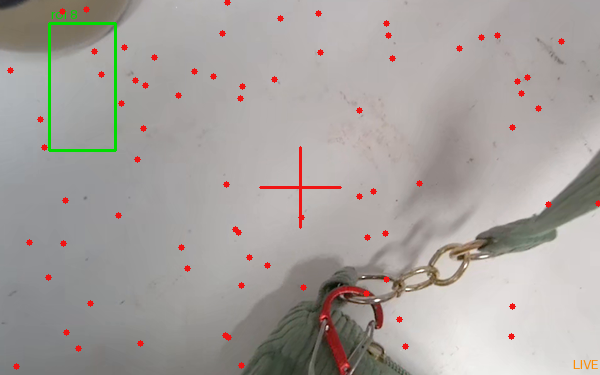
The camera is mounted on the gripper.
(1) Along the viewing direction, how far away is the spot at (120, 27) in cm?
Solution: 27.8 centimetres, roughly.
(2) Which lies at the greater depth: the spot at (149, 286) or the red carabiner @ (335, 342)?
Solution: It would be the spot at (149, 286).
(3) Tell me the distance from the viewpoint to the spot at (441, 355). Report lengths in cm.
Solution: That's 18.5 centimetres.
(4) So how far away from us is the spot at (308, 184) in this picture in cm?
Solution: Depth: 22.7 centimetres.
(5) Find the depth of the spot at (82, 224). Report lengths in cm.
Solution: I'd say 23.8 centimetres.
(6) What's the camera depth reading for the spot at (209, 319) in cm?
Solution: Depth: 21.0 centimetres.
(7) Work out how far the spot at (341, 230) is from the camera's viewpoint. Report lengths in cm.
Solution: Somewhere near 21.5 centimetres.
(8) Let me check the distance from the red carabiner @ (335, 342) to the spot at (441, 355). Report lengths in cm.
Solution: Approximately 6.0 centimetres.
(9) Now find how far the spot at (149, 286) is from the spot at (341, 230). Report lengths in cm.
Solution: Roughly 9.4 centimetres.
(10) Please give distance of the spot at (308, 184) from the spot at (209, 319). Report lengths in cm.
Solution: The distance is about 7.7 centimetres.
